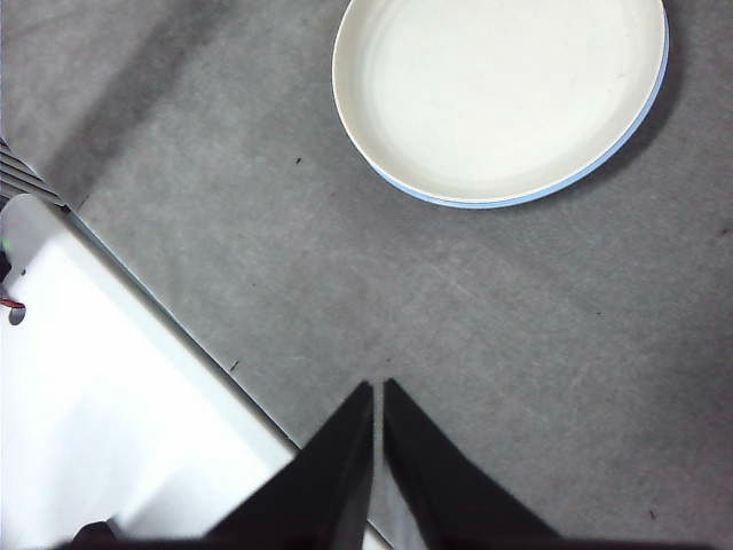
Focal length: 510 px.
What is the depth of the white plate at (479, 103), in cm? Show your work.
Actual span: about 19.3 cm
Opposite edges: (337, 104), (651, 104)
Span in the image = 651 - 337 = 314 px
Depth = focal length * actual span / span in the image = 510 * 19.3 / 314 = 31.3 cm
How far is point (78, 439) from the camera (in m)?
0.387
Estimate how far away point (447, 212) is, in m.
0.339
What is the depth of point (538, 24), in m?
0.341
